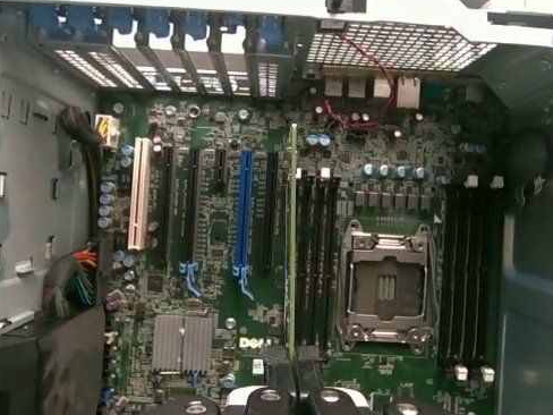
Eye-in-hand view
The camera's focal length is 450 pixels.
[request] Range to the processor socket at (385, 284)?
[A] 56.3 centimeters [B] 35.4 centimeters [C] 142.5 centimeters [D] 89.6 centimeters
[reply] [B]
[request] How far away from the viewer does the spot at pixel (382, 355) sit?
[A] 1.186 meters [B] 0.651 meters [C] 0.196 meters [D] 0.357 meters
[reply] [D]
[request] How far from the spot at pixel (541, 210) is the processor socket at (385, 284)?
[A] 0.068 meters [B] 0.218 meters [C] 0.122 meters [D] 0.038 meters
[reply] [C]
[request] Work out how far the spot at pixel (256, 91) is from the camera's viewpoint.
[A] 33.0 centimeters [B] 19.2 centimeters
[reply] [A]
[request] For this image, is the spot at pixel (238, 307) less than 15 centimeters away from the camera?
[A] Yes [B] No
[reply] [B]
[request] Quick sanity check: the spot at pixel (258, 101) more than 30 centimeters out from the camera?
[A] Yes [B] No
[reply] [A]
